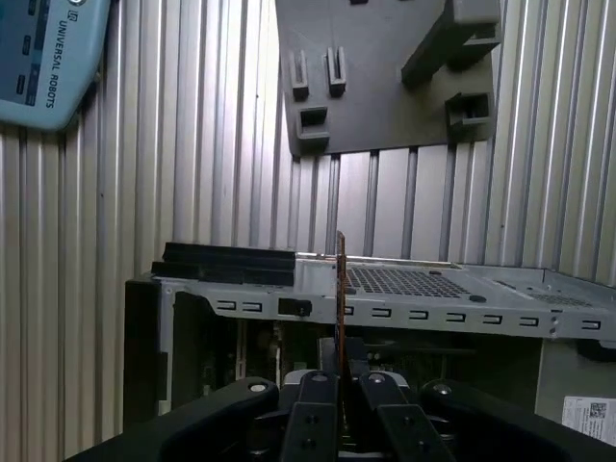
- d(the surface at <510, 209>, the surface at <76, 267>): 453 mm
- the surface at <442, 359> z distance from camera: 392 mm
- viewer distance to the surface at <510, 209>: 387 mm
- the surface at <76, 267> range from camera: 393 mm
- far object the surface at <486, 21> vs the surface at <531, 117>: the surface at <531, 117>
